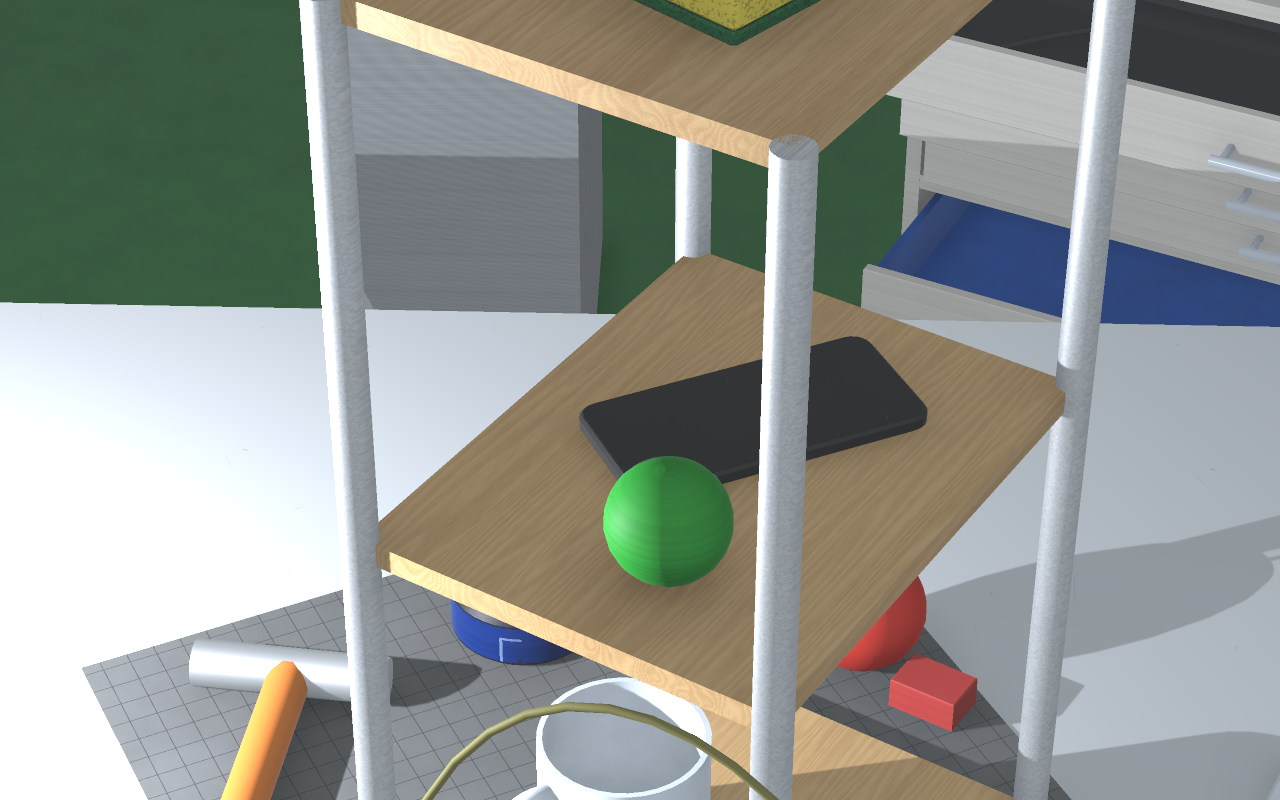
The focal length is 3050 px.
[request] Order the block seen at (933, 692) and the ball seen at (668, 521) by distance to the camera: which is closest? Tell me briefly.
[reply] The ball, by the look of it.
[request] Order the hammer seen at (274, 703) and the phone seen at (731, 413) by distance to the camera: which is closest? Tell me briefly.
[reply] The phone, by the look of it.
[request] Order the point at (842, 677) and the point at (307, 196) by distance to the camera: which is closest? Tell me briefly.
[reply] The point at (842, 677), by the look of it.
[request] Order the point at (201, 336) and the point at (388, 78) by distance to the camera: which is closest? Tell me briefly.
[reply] The point at (201, 336), by the look of it.
